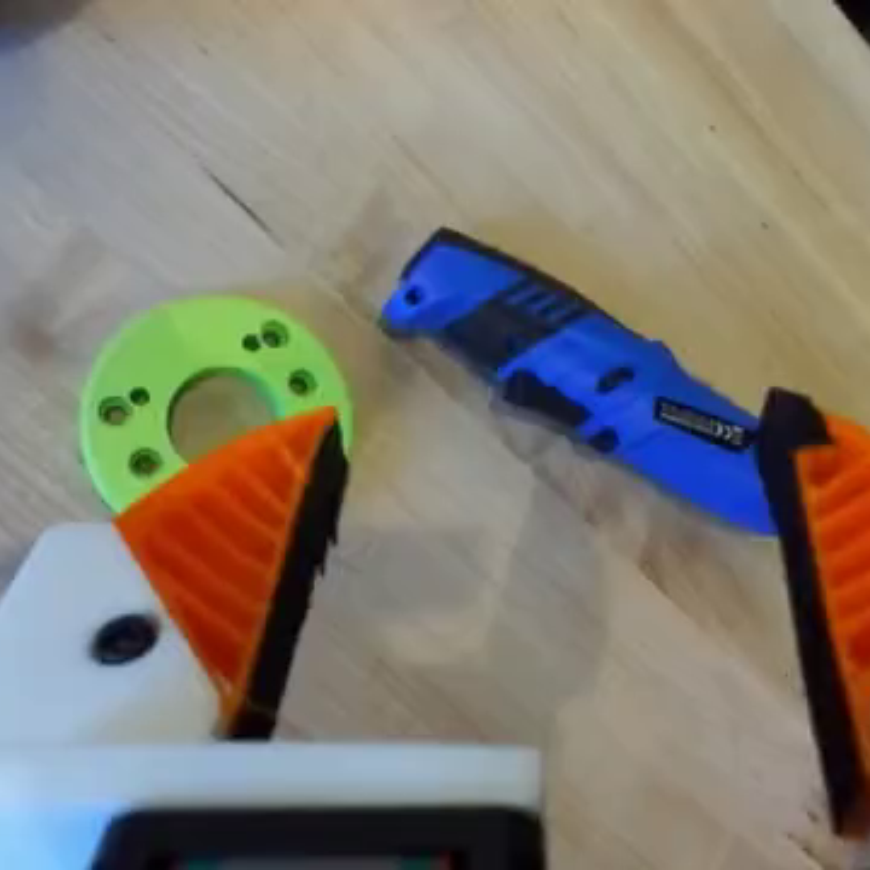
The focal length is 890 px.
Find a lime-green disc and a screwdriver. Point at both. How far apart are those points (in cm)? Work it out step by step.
Lime-green disc: at (216, 399), depth ≈ 30.9 cm
Screwdriver: at (578, 387), depth ≈ 33.8 cm
Offset in the image plane ≈ 12.8 cm
Depth offset = 33.8 - 30.9 = 2.9 cm
Straight-line distance = sqrt(offset in the image plane^2 + depth offset^2) = sqrt(12.8^2 + 2.9^2) = 13.1 cm
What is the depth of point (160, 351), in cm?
29.2
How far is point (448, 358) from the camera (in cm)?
35.7
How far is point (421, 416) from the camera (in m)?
0.35
